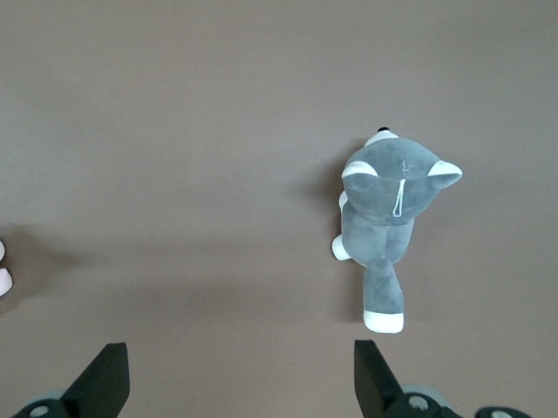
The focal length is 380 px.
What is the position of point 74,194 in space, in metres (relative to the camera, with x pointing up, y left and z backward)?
(0.023, 0.328, -0.603)

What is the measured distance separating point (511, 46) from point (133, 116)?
1.979 feet

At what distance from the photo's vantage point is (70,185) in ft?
1.974

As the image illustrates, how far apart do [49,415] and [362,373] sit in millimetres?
101

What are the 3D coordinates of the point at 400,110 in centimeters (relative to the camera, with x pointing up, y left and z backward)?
(15.5, -19.1, -60.6)

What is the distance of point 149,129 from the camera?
1.966 feet

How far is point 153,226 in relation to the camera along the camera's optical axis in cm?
60.8

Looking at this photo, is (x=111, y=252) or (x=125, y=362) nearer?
(x=125, y=362)

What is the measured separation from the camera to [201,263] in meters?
0.612

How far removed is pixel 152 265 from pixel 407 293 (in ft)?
1.356

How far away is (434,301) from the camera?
62.2cm

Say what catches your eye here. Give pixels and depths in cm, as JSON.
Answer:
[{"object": "husky", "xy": [389, 221], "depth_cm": 49.0}]

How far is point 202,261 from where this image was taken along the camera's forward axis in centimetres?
61.2

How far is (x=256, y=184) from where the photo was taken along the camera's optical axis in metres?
0.608

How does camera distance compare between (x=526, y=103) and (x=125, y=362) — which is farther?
(x=526, y=103)

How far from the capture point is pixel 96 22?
588 mm

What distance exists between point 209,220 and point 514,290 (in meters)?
0.502
